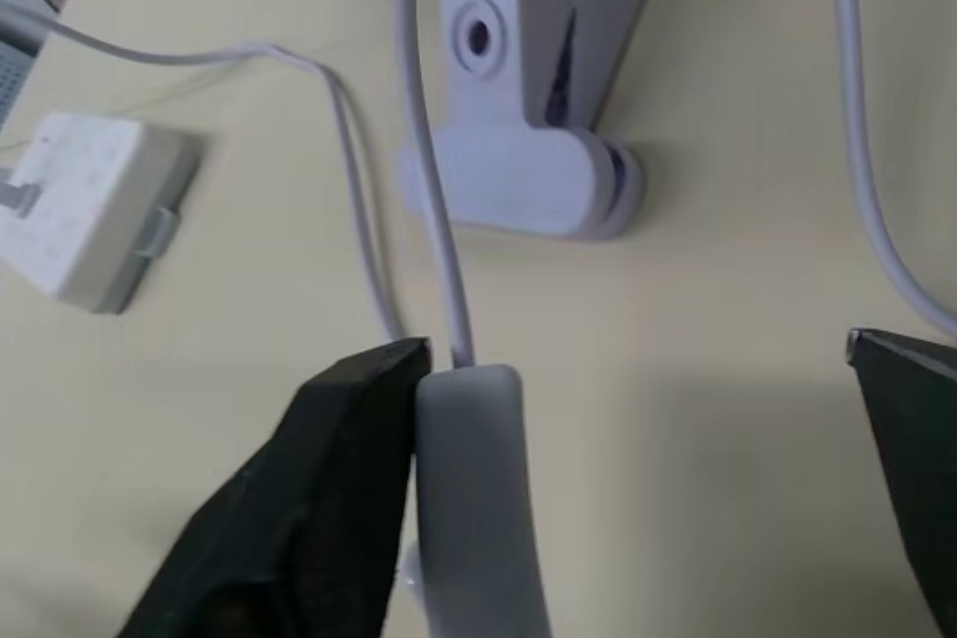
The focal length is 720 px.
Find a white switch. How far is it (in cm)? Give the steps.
Pixel: (111, 178)
Endpoints: (61, 299), (121, 119)
Size in pixels = sqrt((121 - 61)^2 + (299 - 119)^2) = 190 px
Physical size: about 8.6 cm
Depth = focal length * physical size / size in pixels = 720 * 8.6 / 190 = 32.6 cm
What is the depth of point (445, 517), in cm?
8.7
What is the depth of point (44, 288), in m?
0.31
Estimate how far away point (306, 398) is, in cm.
7.6
